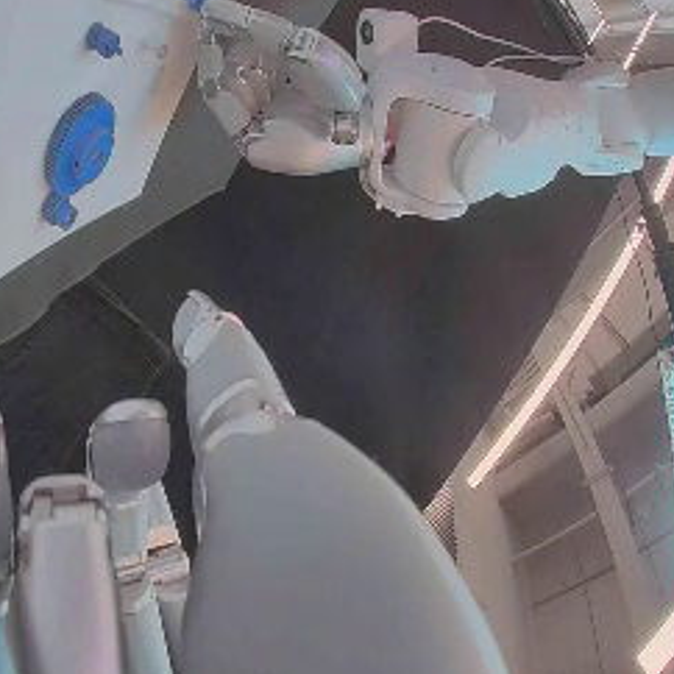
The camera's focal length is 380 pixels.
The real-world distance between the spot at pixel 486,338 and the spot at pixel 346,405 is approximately 52 centimeters.
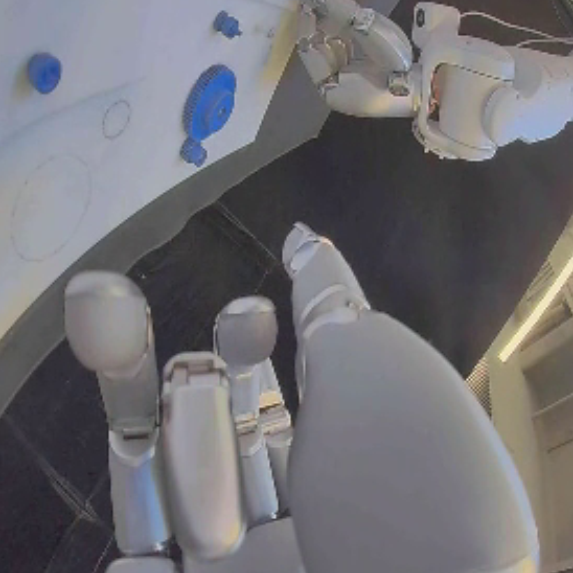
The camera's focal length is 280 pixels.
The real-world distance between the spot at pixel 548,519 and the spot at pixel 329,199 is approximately 266 centimeters.
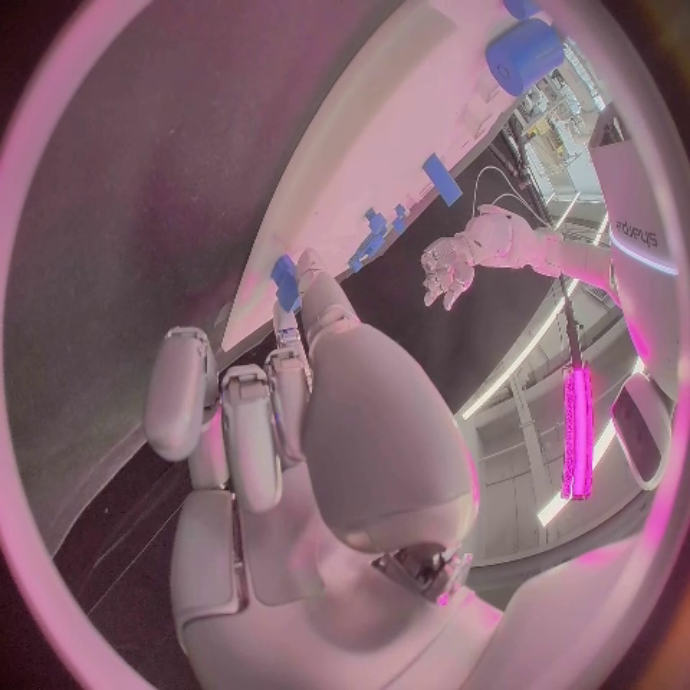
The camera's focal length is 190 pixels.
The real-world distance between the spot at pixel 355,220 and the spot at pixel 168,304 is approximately 12 centimeters.
